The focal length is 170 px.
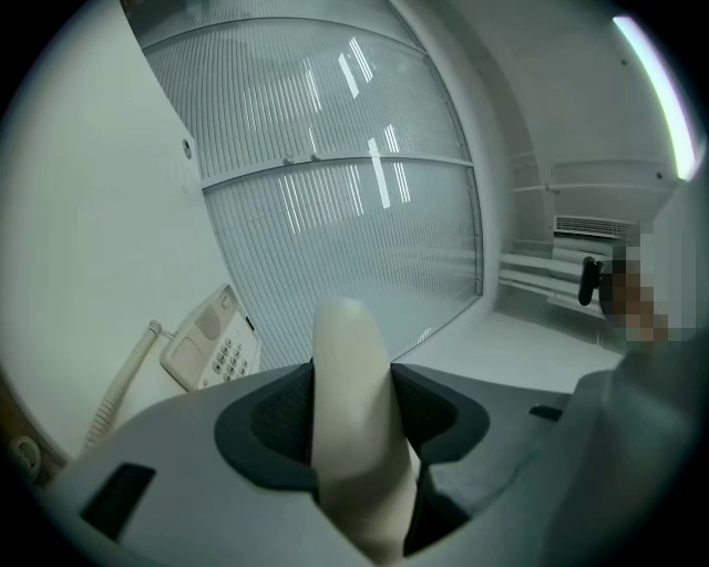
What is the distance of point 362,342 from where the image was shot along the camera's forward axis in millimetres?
102

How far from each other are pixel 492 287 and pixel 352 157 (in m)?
1.58

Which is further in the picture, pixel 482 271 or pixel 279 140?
pixel 482 271

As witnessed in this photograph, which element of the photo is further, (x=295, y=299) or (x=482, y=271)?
(x=482, y=271)

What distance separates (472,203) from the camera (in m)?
1.03

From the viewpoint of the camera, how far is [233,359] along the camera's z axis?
24.5 centimetres

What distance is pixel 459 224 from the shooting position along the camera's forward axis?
3.254 ft

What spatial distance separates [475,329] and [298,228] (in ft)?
5.14

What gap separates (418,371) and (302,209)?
2.135 ft

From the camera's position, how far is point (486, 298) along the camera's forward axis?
1301 millimetres

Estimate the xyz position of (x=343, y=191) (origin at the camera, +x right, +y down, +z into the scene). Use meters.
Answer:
(-0.051, -0.380, 0.640)

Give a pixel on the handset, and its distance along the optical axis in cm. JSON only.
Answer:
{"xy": [346, 356], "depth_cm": 9.6}

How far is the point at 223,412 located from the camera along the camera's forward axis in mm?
40

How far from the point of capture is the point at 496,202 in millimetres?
1147

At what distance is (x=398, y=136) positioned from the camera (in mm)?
679

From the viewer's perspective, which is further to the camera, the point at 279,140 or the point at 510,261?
the point at 510,261

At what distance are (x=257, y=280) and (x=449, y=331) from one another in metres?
1.24

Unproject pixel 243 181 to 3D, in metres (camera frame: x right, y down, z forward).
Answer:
(-0.404, -0.364, 0.476)

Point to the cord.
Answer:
[119,385]
